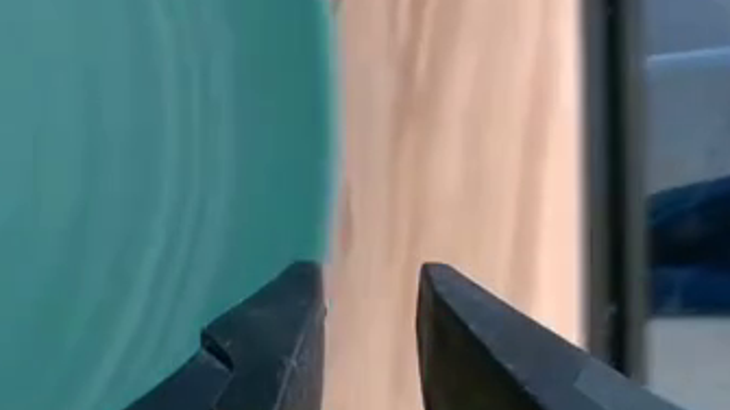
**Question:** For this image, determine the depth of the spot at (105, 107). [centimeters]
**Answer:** Roughly 14.0 centimeters.

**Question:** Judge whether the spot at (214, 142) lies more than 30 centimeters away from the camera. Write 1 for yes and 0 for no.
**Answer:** 0

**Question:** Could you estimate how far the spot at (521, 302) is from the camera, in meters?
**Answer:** Depth: 0.184 meters.

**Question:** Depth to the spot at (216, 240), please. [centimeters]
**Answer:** The spot at (216, 240) sits about 14.5 centimeters away.

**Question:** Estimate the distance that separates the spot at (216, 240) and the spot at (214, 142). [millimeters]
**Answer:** Looks like 20 millimeters.

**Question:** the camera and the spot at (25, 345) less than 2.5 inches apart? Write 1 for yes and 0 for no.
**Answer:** 0

